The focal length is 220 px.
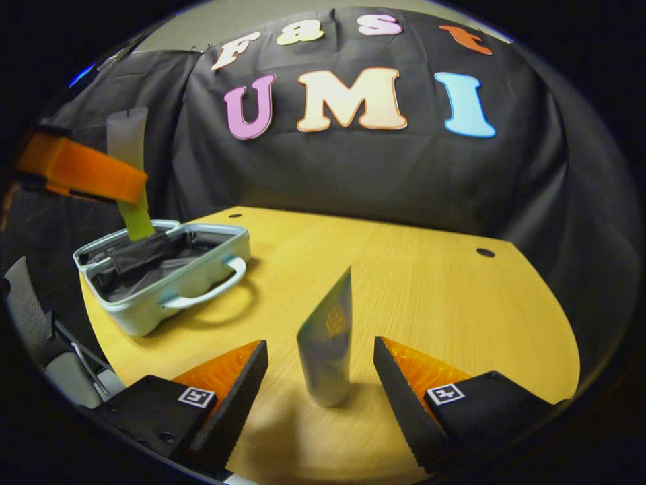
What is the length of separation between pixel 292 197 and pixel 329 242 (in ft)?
1.069

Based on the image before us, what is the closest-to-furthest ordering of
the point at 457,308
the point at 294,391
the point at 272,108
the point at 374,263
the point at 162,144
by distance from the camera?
the point at 294,391, the point at 457,308, the point at 374,263, the point at 272,108, the point at 162,144

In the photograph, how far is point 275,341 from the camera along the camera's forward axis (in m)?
0.238

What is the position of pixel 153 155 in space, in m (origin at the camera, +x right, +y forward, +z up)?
(-0.808, 0.713, 0.480)

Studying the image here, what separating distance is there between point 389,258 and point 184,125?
1165mm

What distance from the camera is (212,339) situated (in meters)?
0.231

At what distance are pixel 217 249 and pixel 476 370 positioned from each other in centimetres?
42.4

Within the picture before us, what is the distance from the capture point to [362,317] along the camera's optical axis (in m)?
0.283

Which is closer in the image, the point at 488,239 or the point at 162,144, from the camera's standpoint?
the point at 488,239

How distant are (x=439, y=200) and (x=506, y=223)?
27.3 cm

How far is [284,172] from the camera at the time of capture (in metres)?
0.736

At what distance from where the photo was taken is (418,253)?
0.469 m

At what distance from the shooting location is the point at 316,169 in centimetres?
69.7

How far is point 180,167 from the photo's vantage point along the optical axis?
0.824 m

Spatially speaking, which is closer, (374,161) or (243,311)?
(243,311)

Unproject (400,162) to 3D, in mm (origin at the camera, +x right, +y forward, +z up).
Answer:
(240, 596, 284)

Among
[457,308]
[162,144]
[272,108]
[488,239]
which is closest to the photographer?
[457,308]

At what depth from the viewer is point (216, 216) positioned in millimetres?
792

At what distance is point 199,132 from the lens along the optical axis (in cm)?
76.7

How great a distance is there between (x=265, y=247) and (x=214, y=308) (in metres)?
0.236

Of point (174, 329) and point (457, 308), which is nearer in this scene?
point (174, 329)

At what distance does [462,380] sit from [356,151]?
2.281 feet

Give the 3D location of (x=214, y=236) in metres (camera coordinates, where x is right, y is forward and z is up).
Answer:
(-0.247, 0.445, 0.016)
